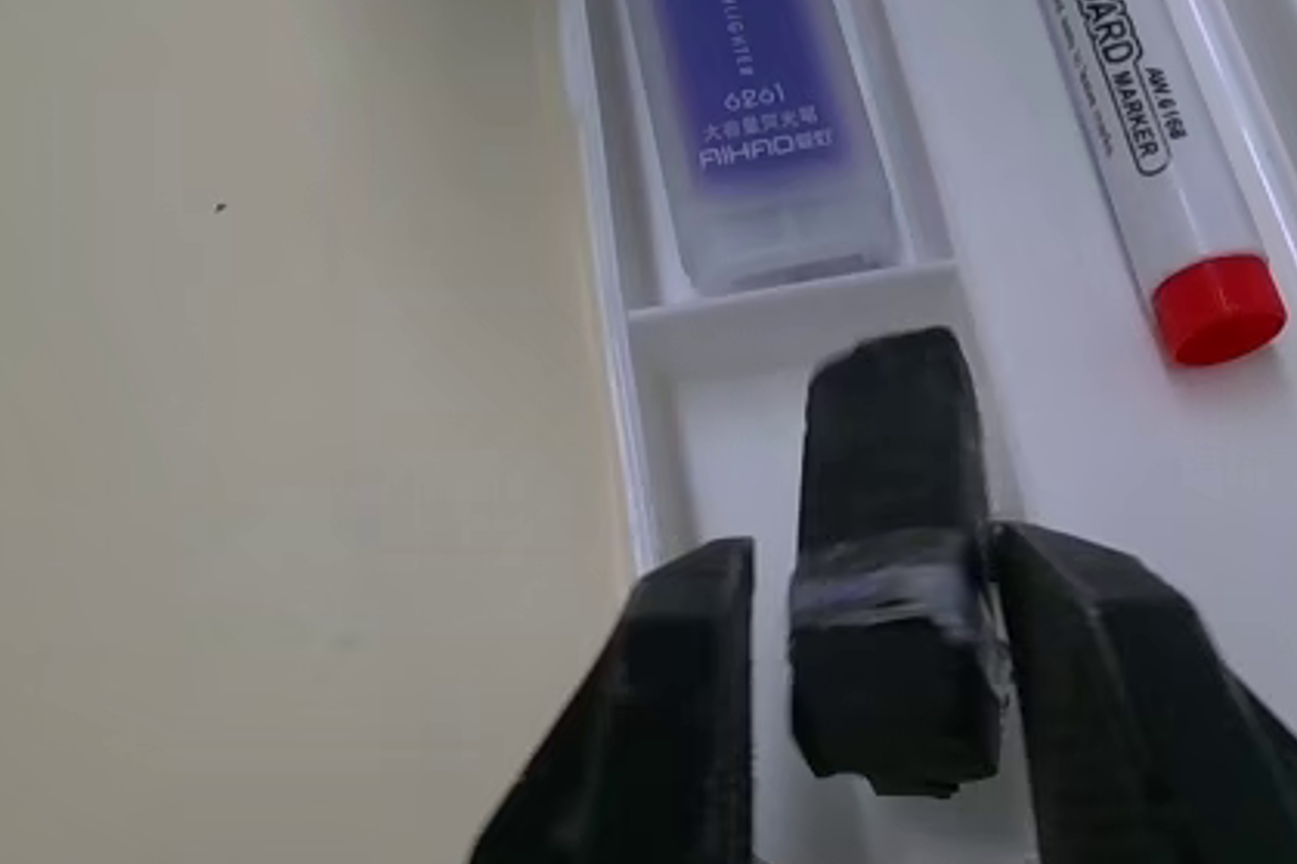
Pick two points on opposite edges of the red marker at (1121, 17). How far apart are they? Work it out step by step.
Physical size ≈ 1.3 cm
Edge pixels: (1060, 41), (1161, 2)
Apparent size = √((1161 - 1060)² + (41 - 2)²) = 108 px
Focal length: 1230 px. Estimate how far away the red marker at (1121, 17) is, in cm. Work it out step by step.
Depth = focal length · physical size / apparent size = 1230 · 1.3 / 108 = 14.8 cm
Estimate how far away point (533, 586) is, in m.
0.14
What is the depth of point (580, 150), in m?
0.15
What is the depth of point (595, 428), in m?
0.14
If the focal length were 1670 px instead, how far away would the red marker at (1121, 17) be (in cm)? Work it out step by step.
Depth = focal length · physical size / apparent size = 1670 · 1.3 / 108 = 20.1 cm
